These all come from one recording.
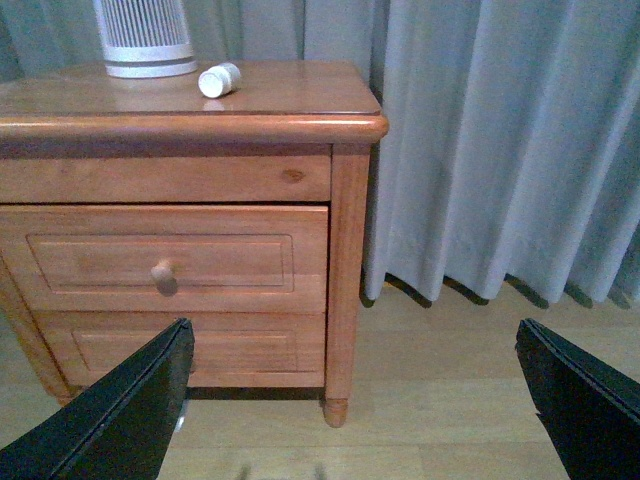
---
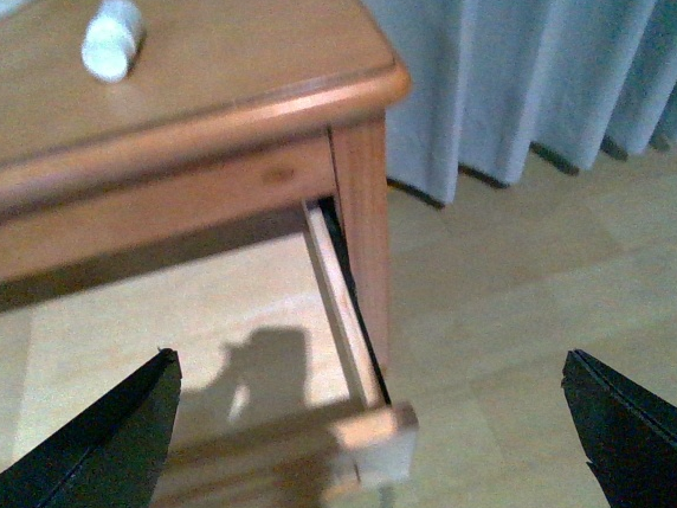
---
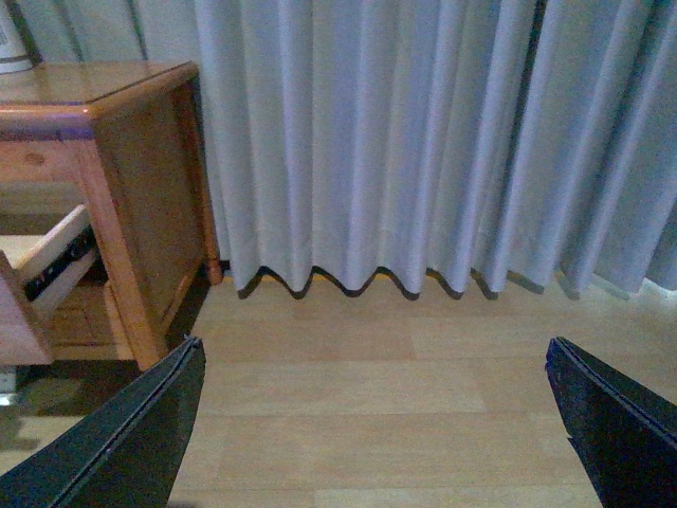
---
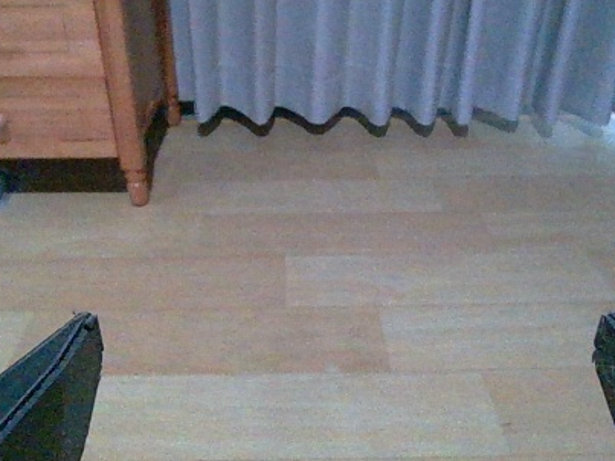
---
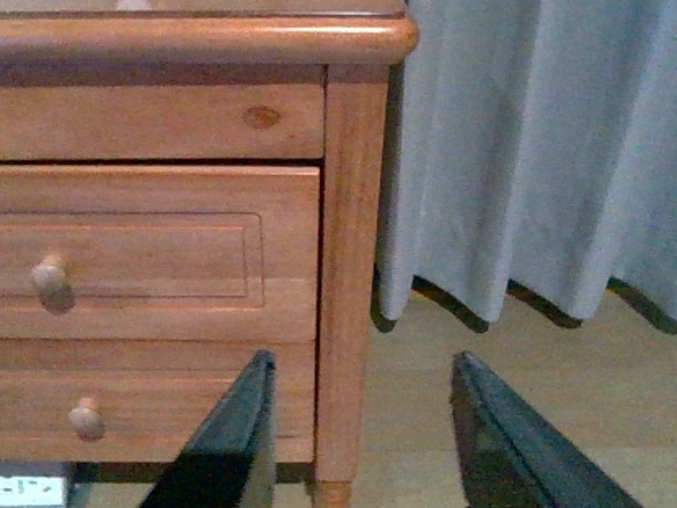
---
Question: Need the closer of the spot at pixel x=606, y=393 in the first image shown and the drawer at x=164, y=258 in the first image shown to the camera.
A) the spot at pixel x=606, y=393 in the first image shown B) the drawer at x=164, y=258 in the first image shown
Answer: A) the spot at pixel x=606, y=393 in the first image shown

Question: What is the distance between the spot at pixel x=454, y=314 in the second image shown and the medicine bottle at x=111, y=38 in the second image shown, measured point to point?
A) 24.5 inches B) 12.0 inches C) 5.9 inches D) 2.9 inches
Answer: A) 24.5 inches

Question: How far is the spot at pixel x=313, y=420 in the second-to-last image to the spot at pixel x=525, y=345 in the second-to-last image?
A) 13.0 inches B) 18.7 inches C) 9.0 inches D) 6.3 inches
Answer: A) 13.0 inches

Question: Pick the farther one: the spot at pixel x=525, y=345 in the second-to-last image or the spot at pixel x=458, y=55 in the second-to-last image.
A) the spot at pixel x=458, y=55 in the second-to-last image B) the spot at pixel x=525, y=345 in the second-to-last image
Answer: A) the spot at pixel x=458, y=55 in the second-to-last image

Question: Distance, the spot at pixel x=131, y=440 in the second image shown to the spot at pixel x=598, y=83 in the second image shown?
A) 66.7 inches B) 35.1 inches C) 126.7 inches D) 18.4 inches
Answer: B) 35.1 inches

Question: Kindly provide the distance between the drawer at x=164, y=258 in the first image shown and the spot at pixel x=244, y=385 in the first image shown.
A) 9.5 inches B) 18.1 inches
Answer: A) 9.5 inches

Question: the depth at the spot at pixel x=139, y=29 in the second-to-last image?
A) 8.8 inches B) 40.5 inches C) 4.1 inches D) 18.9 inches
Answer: B) 40.5 inches

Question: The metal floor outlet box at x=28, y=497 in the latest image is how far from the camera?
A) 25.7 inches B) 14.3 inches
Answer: A) 25.7 inches

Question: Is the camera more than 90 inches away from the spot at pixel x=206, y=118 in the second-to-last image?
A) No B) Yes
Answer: A) No

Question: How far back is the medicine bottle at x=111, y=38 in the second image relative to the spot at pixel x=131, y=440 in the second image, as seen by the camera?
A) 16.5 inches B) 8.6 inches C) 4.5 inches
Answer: B) 8.6 inches

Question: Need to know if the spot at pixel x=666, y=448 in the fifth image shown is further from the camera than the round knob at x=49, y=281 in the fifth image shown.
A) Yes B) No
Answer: A) Yes

